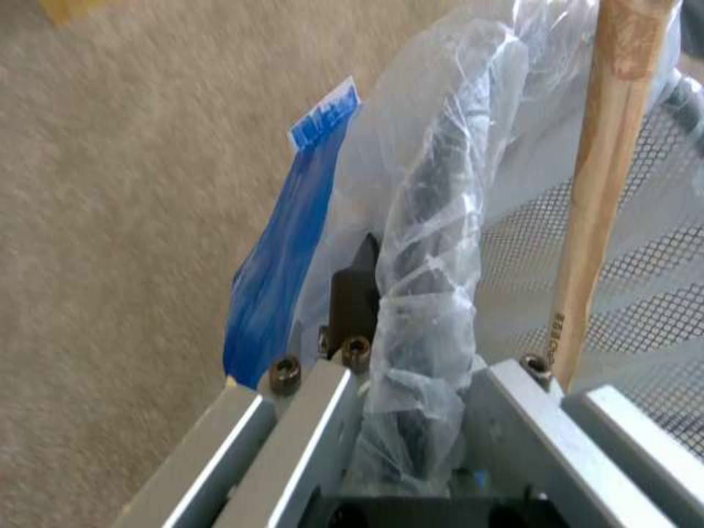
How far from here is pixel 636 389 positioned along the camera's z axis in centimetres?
19.6

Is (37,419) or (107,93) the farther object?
(107,93)

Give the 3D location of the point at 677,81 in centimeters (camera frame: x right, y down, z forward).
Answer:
(13.9, -5.8, 15.2)

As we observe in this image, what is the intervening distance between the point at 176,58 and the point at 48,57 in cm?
12.9

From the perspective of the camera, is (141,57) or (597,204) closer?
(597,204)

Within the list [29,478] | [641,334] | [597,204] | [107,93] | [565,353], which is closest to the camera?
[597,204]

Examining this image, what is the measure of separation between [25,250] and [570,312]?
44.7cm

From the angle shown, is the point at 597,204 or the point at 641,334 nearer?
the point at 597,204

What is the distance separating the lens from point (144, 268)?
0.377 metres

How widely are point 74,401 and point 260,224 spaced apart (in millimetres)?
224

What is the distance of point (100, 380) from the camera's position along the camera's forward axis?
338 mm

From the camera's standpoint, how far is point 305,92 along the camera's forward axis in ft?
1.676

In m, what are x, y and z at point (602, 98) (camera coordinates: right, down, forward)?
(0.079, -0.039, 0.113)

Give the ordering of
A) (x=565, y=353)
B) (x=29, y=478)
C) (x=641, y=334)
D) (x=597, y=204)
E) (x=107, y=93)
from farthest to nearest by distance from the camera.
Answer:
(x=107, y=93) > (x=29, y=478) > (x=641, y=334) > (x=565, y=353) > (x=597, y=204)

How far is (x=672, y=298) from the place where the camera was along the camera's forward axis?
18.4 centimetres

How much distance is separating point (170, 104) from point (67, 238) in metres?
0.160

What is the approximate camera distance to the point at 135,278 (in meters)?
0.371

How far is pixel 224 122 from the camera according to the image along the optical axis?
1.485 feet

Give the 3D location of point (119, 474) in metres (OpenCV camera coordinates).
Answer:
(-0.211, 0.145, 0.326)

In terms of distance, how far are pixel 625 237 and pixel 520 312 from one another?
6.1 cm

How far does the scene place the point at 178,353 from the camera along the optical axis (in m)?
0.369

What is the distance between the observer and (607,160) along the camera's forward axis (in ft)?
0.391
